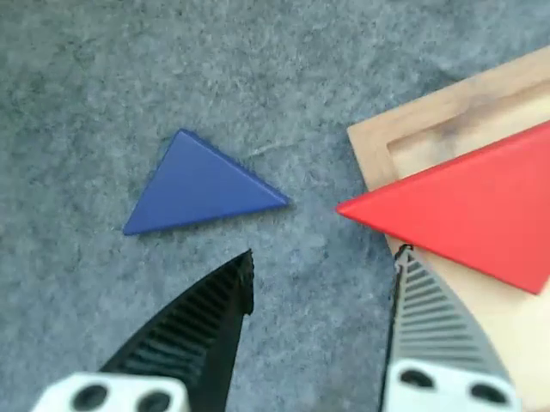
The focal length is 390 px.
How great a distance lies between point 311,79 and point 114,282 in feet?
0.366

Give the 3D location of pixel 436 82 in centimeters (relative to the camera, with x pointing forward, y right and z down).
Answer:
(12.8, 5.3, -4.1)

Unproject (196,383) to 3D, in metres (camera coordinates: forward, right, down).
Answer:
(0.078, -0.016, 0.036)

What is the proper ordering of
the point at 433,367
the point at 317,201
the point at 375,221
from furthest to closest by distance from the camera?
the point at 317,201 → the point at 375,221 → the point at 433,367

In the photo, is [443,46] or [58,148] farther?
[58,148]

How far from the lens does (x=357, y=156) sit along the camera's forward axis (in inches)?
4.99

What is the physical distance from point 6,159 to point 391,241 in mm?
160

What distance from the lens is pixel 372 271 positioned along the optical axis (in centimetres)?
13.8

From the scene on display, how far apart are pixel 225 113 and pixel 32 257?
4.13 inches

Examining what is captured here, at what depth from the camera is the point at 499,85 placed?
0.116 meters

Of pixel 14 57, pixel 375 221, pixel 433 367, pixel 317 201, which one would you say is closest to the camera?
pixel 433 367

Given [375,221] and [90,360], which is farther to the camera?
[90,360]

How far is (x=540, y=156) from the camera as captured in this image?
110 millimetres

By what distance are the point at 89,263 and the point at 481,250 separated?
146 millimetres

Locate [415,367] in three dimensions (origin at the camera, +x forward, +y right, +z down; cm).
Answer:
(7.6, 2.7, 3.1)

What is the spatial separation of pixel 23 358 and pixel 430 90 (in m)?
0.200

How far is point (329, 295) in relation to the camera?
0.142 meters

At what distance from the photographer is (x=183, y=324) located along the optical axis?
95 millimetres

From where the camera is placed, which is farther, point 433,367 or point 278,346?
point 278,346

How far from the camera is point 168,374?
0.079 metres

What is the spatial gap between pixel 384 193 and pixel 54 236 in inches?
5.30

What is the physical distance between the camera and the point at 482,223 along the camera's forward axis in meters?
0.115

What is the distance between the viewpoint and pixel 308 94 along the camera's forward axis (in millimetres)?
137
